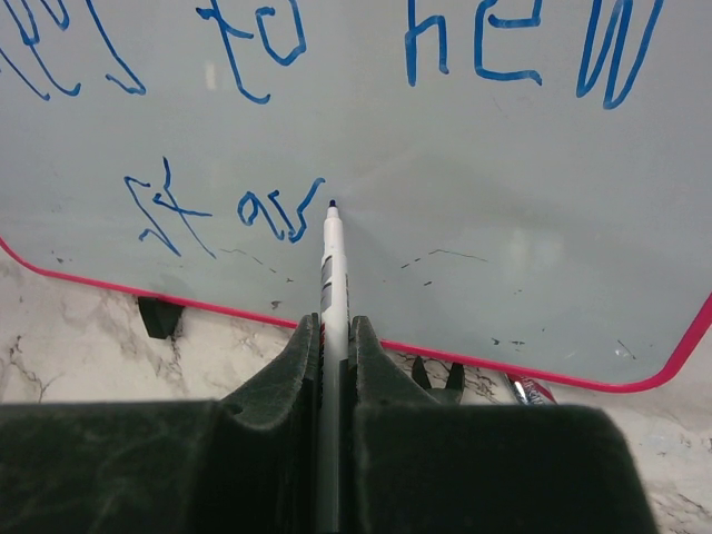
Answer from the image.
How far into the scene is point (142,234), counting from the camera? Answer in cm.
Depth: 24.7 centimetres.
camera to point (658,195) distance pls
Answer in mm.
I'd estimate 141 millimetres.
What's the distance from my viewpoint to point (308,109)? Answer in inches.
Estimated at 6.4 inches.
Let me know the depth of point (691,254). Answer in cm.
Roughly 15.1 centimetres.
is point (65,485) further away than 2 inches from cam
Nope.
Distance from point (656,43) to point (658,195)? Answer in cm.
My estimate is 4.8 centimetres.
